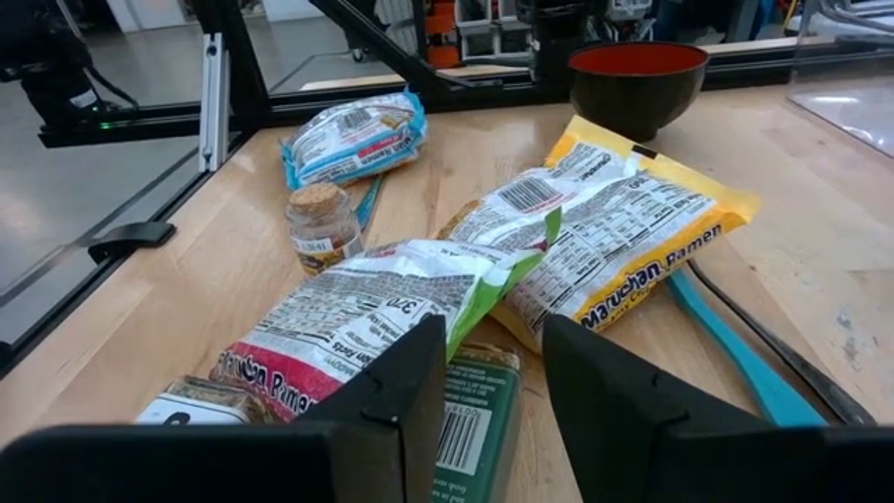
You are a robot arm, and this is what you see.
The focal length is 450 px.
To reach the yellow ramen packet at (647, 210) from the image centre, should the gripper move towards or away from the image's left edge?
a: towards
b: away from
Answer: b
For 'the gripper does not have the yellow ramen packet at (647, 210) on its ___ side' to be inaccurate in the camera view, which word goes in the blank, left or right?
a: right
b: left
Answer: a
